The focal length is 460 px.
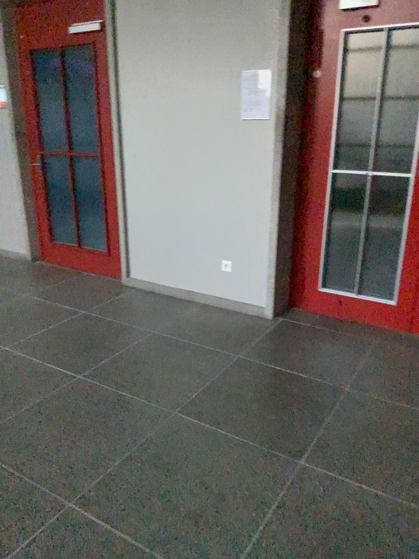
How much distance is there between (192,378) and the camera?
8.69 ft

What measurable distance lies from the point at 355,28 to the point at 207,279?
2.01m

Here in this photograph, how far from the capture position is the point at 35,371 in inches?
107

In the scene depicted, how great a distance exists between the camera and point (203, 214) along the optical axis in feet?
11.7

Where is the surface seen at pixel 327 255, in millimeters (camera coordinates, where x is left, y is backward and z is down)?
(-874, -3406, -131)

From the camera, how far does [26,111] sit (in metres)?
4.38

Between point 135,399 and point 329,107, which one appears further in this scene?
point 329,107

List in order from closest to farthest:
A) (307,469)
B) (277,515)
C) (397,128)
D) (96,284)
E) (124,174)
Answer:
1. (277,515)
2. (307,469)
3. (397,128)
4. (124,174)
5. (96,284)

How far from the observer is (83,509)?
1.75 metres

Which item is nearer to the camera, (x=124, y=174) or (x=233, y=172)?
(x=233, y=172)

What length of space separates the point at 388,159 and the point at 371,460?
75.3 inches

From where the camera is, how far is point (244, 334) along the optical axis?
3.20 meters

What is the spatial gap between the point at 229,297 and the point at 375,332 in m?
1.11

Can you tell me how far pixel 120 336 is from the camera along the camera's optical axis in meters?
3.15

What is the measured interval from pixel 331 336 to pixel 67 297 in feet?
6.99

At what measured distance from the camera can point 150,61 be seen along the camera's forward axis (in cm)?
344

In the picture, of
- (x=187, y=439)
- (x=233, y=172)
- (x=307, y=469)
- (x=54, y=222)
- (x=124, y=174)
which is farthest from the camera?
(x=54, y=222)

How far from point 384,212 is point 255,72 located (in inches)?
49.6

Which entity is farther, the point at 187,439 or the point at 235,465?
the point at 187,439

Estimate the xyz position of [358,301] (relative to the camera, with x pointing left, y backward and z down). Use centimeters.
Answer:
(-108, -336, 20)

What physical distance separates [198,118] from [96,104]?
1053mm

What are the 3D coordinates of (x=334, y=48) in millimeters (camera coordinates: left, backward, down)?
(-807, -2984, -1451)

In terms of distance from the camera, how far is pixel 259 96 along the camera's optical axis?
307 centimetres
